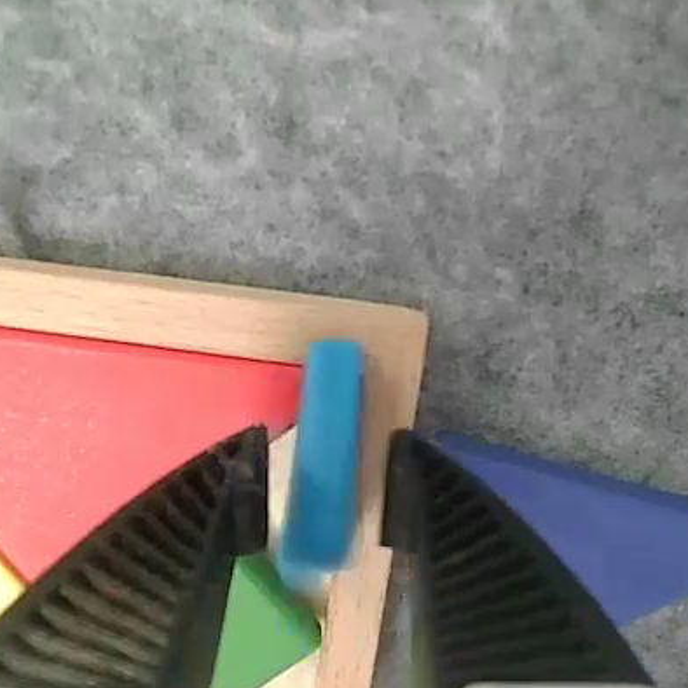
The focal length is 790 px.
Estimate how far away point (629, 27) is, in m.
0.125
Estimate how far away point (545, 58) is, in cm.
12.6
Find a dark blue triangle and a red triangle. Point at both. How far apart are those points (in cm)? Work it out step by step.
Dark blue triangle: at (646, 547), depth ≈ 14.2 cm
Red triangle: at (37, 428), depth ≈ 13.5 cm
Difference across the image ≈ 10.9 cm
Depth difference = 14.2 - 13.5 = 0.7 cm
Total distance = sqrt(difference across the image^2 + depth difference^2) = sqrt(10.9^2 + 0.7^2) = 10.9 cm
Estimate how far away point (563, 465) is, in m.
0.143
